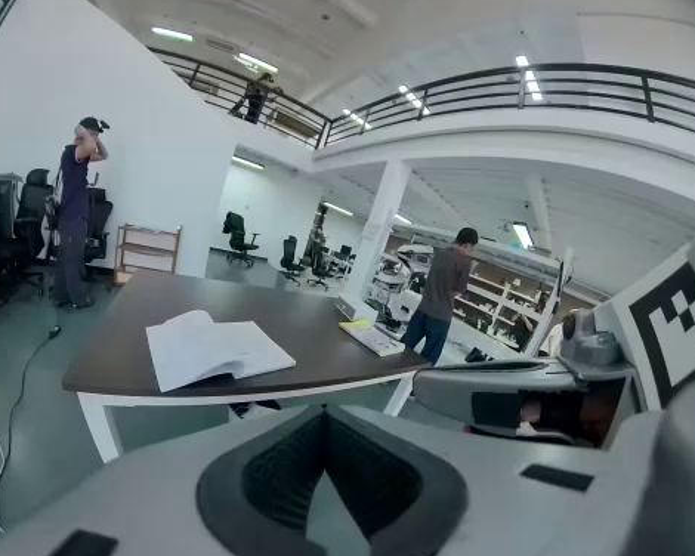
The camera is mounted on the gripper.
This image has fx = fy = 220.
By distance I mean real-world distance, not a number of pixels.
Question: What is the distance between the spot at (226,169) and the spot at (185,241), measured point to point? Use a full sentence.
Answer: Taking depth into account, the spot at (226,169) and the spot at (185,241) are 1.04 m apart.

Question: Relative to the camera, is the spot at (132,252) nearer than the spot at (226,169)? (yes/no)
Answer: Yes

Question: I'd like the distance from the camera to the spot at (484,151). Use a full sentence.
Answer: Measured from the camera, the spot at (484,151) is 1.85 m away.

Question: Check which of the spot at (185,241) and the spot at (339,312) is farther from the camera. Use a full sentence.
Answer: Depth comparison of the spot at (185,241) and the spot at (339,312): the farther is the spot at (185,241).

